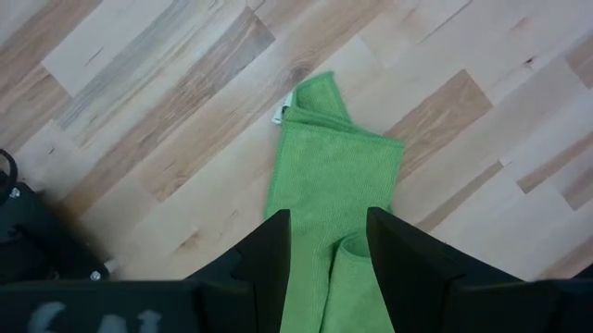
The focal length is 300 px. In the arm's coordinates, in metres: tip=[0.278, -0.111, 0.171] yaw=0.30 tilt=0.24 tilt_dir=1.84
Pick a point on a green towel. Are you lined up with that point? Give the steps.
Green towel: at (338, 161)
Going straight down, the gripper lands at: (309, 171)
Gap right in the image ≈ 0.026 m
Gap up in the image ≈ 0.010 m
Image right, in the arm's axes = (cos(yaw), sin(yaw)) = (cos(0.30), sin(0.30)) = (0.955, 0.296)
Image up, in the arm's axes = (-sin(yaw), cos(yaw)) = (-0.296, 0.955)
Move = gap right × image right + gap up × image up = 0.026 × (0.955, 0.296) + 0.010 × (-0.296, 0.955) = (0.022, 0.017) m
New position = tip + move = (0.278, -0.111) + (0.022, 0.017) = (0.300, -0.094) m
Length of the move = √(0.022² + 0.017²) = 0.028 m
Lined up (within 0.02 m)? 0.028 ≥ 0.02, so no
